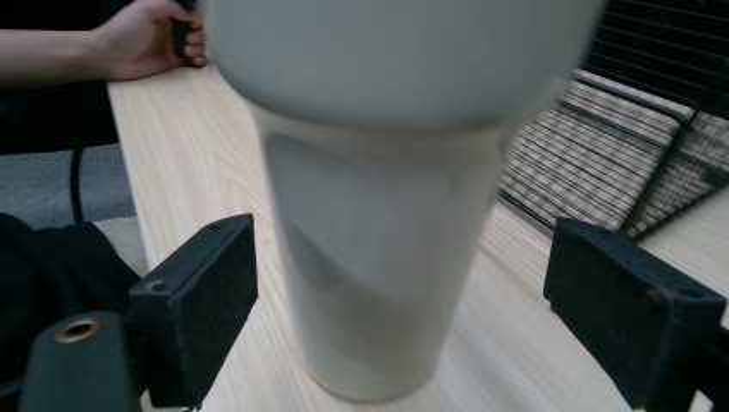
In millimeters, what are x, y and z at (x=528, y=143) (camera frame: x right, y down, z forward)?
(161, -61, 365)

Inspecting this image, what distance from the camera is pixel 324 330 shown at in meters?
0.144

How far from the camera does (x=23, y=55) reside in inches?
15.38

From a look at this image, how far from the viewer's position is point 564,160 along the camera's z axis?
34.3 centimetres

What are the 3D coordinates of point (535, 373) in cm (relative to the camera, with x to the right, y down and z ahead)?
(8.5, 8.3, 18.3)

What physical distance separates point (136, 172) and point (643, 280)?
331 millimetres

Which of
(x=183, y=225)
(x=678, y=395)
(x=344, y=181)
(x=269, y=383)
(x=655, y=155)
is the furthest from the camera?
(x=655, y=155)

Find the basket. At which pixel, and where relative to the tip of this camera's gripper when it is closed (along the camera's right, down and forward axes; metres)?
(637, 129), offset (0.286, -0.089, 0.288)

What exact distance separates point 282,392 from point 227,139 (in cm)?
24.5

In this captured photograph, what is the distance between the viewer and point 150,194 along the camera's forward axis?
278 mm

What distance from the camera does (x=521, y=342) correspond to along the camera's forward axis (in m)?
0.196

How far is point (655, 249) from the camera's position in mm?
258

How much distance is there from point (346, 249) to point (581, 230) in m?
0.063

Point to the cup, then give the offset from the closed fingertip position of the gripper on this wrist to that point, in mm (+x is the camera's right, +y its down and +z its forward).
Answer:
(379,213), offset (-5, -4, -6)

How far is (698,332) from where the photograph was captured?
2.34 inches

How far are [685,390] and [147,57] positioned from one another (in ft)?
1.757

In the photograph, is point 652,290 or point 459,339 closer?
point 652,290

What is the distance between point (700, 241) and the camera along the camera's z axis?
267mm
